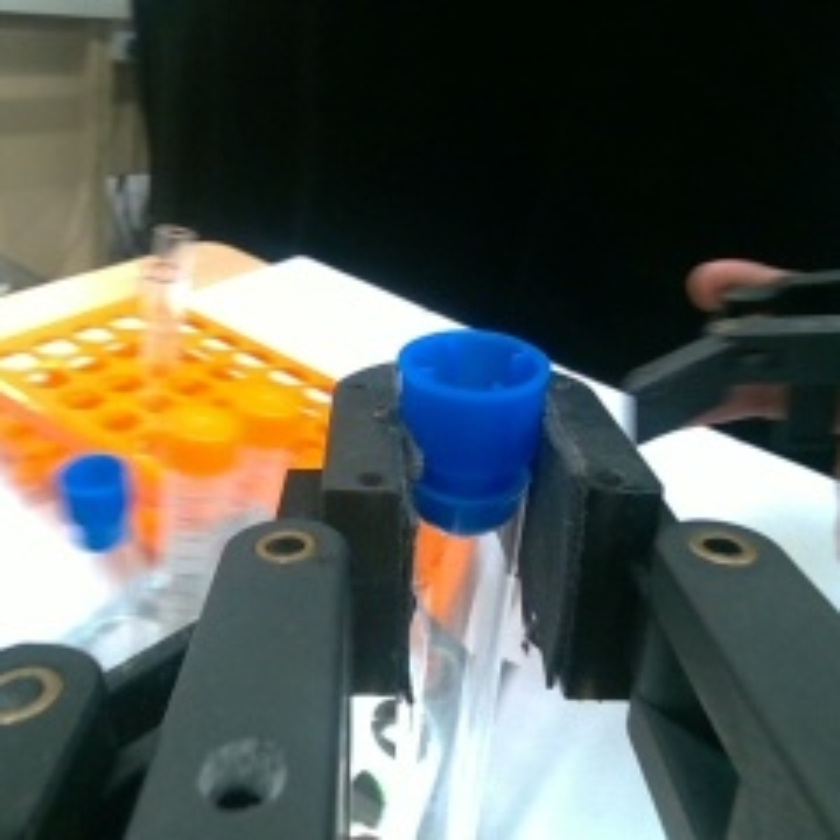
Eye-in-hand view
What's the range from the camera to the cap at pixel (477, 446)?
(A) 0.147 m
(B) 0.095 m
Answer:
(B)
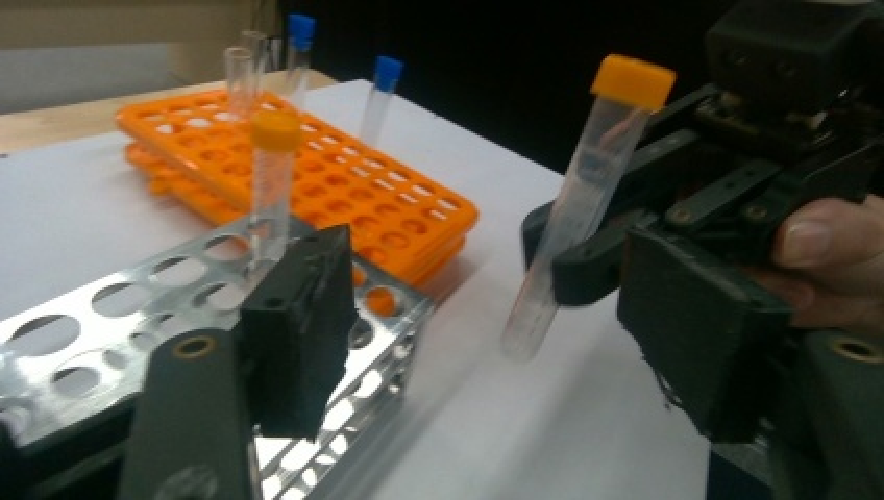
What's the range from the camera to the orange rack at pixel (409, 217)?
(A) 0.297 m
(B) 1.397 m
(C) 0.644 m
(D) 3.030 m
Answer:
(A)
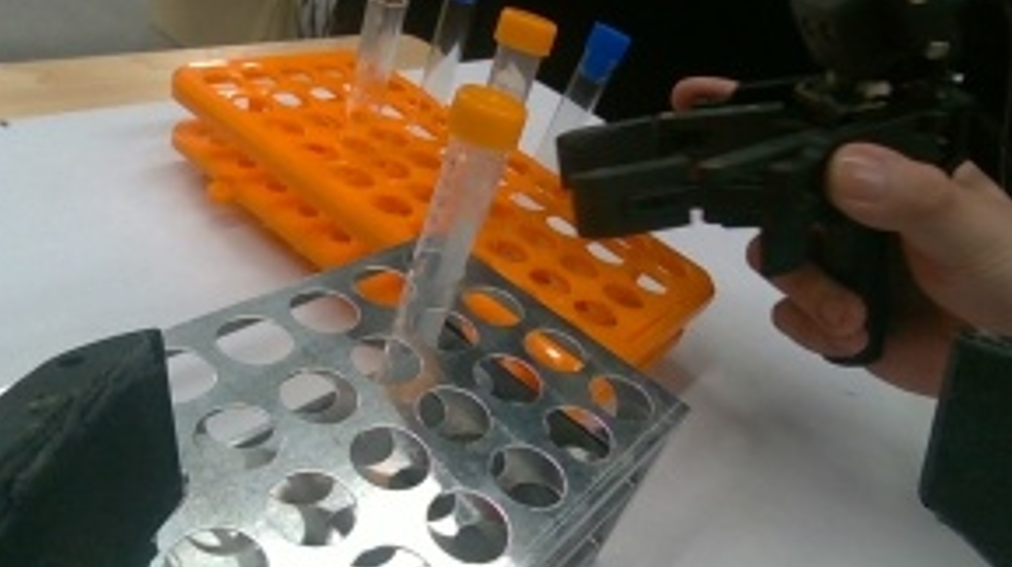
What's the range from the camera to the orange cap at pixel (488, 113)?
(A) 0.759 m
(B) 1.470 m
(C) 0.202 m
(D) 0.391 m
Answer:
(C)
